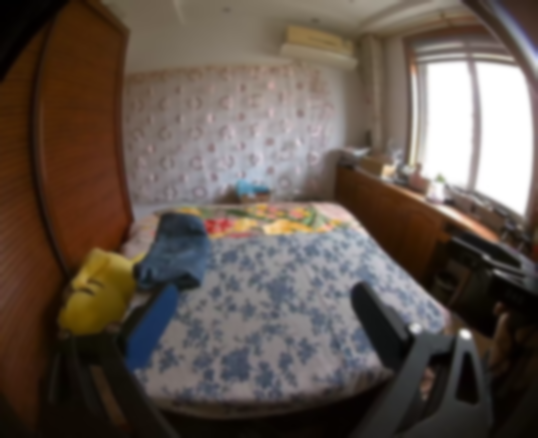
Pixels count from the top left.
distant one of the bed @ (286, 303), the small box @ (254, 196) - the small box
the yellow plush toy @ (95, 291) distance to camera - 427 millimeters
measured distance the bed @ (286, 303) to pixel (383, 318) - 312 millimeters
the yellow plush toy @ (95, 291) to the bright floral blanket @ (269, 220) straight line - 1045 millimeters
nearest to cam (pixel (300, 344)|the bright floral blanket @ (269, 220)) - pixel (300, 344)
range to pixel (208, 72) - 1578 millimeters
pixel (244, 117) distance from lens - 1864 millimeters
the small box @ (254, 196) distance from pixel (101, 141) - 1489 millimeters
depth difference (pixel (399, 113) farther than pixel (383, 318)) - 1490 millimeters
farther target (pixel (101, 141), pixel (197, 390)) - pixel (101, 141)
